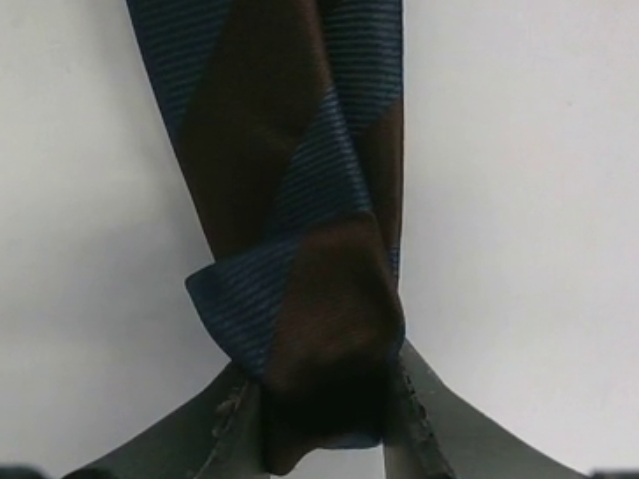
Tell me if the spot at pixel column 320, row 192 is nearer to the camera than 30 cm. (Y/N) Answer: Y.
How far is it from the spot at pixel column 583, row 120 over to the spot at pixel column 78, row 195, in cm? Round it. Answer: Just about 11 cm.
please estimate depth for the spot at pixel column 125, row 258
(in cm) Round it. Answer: The camera is 15 cm from the spot at pixel column 125, row 258.
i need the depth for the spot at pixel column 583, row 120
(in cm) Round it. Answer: Looks like 14 cm.
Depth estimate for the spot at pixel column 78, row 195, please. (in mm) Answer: Around 149 mm.
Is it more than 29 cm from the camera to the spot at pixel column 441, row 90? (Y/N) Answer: N.
